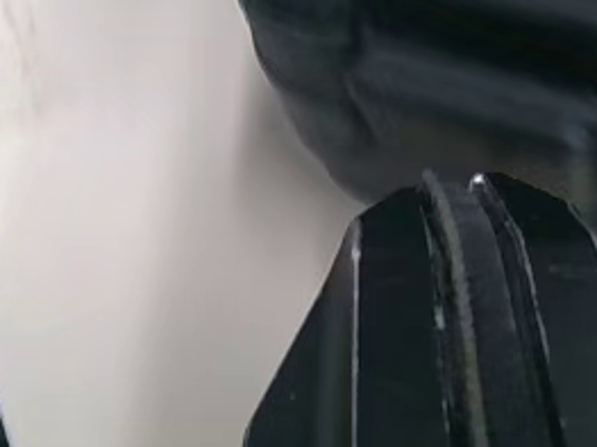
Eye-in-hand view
Operator: How far are the small latch at x=473, y=123 and the spot at pixel x=169, y=237 from each other (cm)? Answer in JSON.
Robot: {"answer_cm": 6.9}
Operator: How far are the spot at pixel x=166, y=307 and the spot at pixel x=346, y=3 from each other (cm)? Answer in JSON.
Robot: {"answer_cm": 6.6}
Operator: How far are the spot at pixel x=366, y=96 and the spot at pixel x=502, y=100 from each other (cm)? Answer in JSON.
Robot: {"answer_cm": 1.9}
